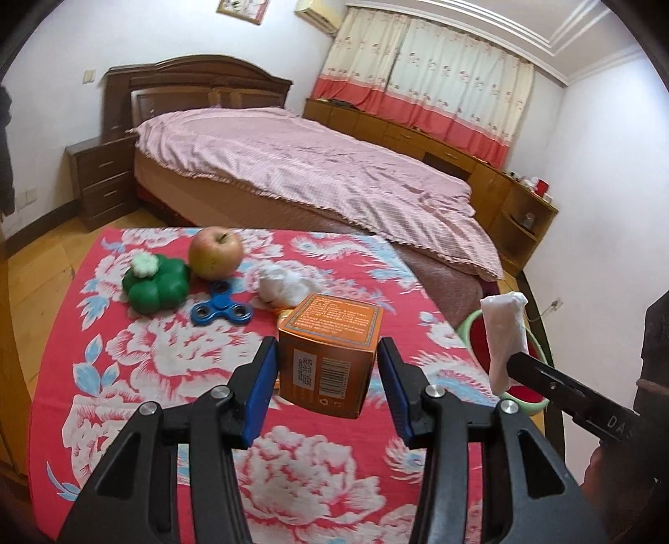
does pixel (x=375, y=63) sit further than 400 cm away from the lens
nope

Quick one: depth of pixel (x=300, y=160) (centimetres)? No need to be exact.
Roughly 114 cm.

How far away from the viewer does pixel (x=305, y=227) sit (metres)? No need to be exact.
Depth: 0.83 m.

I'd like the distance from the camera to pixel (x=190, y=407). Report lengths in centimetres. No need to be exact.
Looks like 7 cm.

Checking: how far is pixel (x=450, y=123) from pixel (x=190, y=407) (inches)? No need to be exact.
~136 in

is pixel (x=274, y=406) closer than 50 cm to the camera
yep

